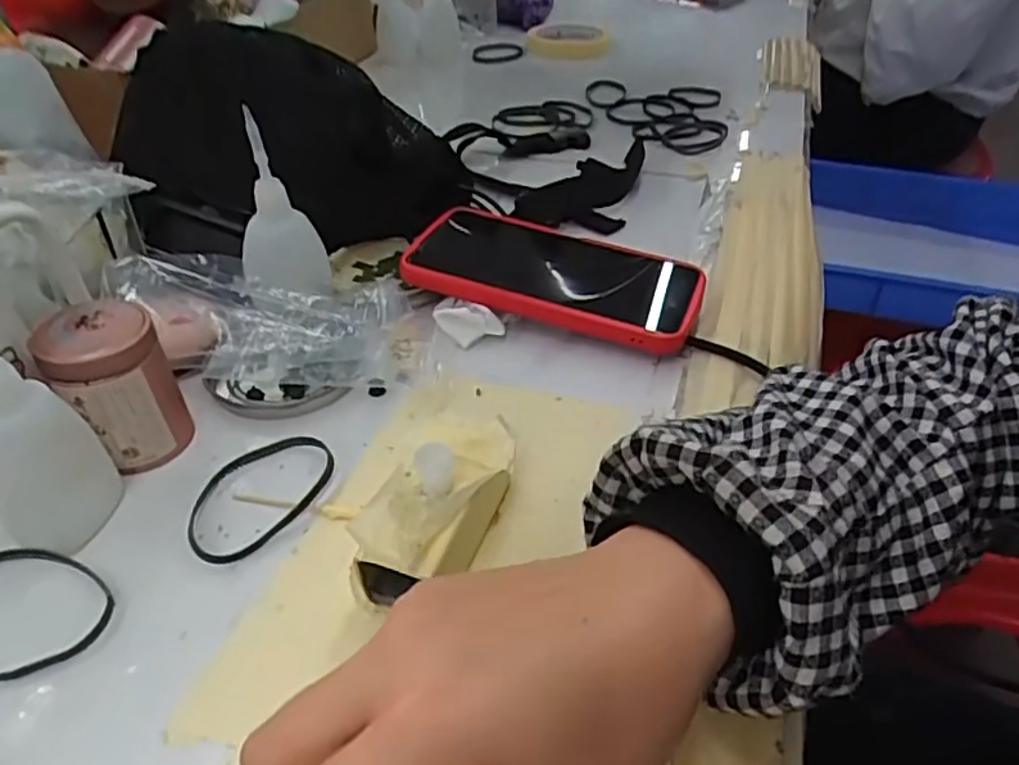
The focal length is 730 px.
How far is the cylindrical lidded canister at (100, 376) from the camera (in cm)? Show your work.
Opposite edges: (72, 304), (155, 468)
Real span ≈ 8.0 cm
Span in pixels = √((155 − 72)² + (468 − 304)²) = 184 px
Distance from the camera = focal length × real span ÷ span in pixels = 730 × 8.0 ÷ 184 = 31.7 cm
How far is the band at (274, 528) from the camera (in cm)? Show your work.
Opposite edges: (191, 549), (323, 442)
Real span ≈ 7.4 cm
Span in pixels = √((323 − 191)² + (549 − 442)²) = 170 px
Distance from the camera = focal length × real span ÷ span in pixels = 730 × 7.4 ÷ 170 = 31.8 cm
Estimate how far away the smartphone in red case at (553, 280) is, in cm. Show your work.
Opposite edges: (413, 240), (697, 319)
Real span ≈ 17.3 cm
Span in pixels = √((697 − 413)² + (319 − 240)²) = 295 px
Distance from the camera = focal length × real span ÷ span in pixels = 730 × 17.3 ÷ 295 = 42.8 cm
